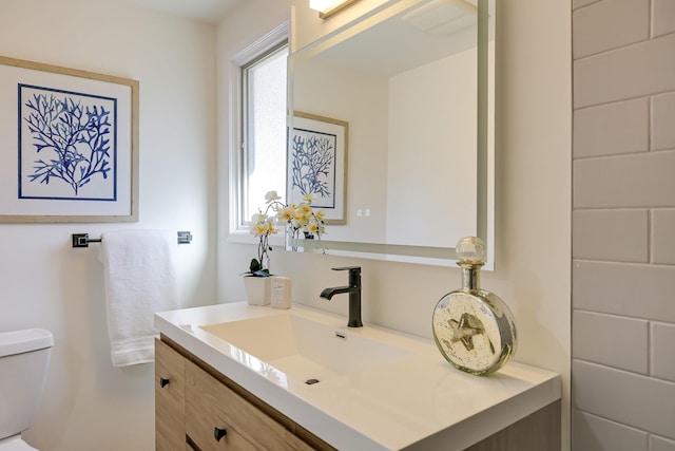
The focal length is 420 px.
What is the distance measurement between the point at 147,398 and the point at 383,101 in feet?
5.98

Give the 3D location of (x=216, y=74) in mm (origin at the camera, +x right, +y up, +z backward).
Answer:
(-653, 815, -2295)

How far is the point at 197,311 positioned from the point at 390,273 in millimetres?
748

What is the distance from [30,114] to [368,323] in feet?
5.44

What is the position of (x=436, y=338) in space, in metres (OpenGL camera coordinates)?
(0.22, -0.25, -0.95)

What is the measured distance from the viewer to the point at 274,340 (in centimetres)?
145

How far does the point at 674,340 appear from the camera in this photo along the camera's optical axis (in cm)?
74

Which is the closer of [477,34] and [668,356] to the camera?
[668,356]

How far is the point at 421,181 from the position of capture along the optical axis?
1.17 m

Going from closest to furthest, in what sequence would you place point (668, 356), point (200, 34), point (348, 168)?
point (668, 356) → point (348, 168) → point (200, 34)

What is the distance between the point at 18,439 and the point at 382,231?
1593 mm

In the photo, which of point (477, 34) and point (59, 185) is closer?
point (477, 34)

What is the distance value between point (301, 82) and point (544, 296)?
1163mm

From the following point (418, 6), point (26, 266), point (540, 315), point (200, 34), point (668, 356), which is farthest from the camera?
point (200, 34)

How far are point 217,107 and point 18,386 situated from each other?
5.02 feet

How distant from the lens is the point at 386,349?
3.67 feet

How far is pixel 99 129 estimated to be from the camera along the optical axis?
195 cm

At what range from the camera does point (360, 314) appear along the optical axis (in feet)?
4.23

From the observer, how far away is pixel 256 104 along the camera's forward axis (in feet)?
7.12

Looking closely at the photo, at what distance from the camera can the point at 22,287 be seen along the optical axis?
70.7 inches

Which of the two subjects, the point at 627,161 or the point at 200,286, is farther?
the point at 200,286

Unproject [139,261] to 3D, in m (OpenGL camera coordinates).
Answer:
(-0.92, -0.17, -1.96)

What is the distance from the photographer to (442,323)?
935mm
